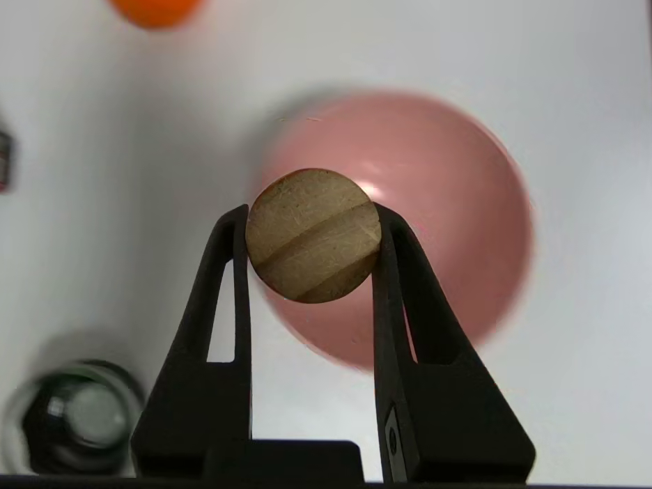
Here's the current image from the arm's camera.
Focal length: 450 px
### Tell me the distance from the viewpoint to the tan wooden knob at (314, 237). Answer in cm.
about 10.5 centimeters

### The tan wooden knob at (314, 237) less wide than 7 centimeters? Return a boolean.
true

